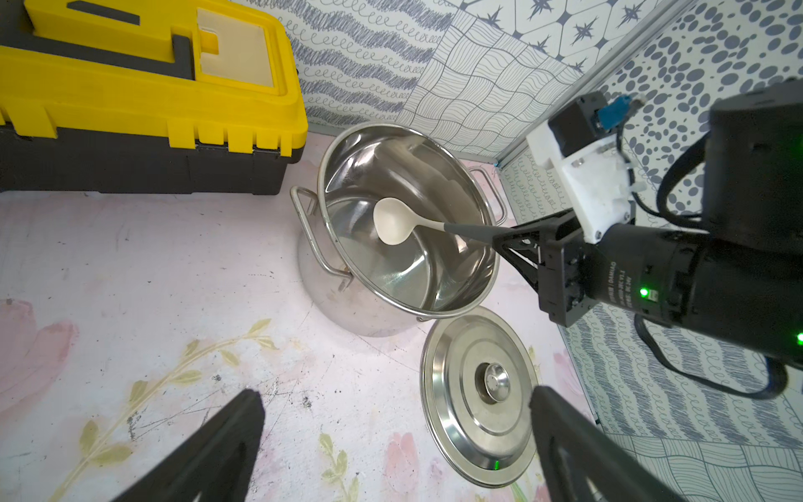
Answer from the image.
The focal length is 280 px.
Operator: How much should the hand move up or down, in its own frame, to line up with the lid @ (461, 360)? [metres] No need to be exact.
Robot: It's 0.30 m down in the gripper's frame.
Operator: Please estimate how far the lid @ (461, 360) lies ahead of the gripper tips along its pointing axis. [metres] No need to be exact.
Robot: 0.28 m along the approach axis.
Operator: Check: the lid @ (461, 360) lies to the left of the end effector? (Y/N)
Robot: N
